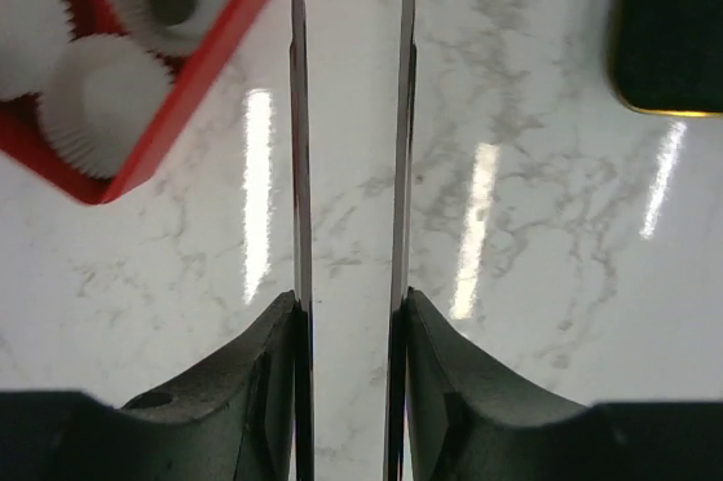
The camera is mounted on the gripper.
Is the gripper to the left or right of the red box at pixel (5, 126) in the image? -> right
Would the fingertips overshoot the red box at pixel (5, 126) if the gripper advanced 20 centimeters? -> yes
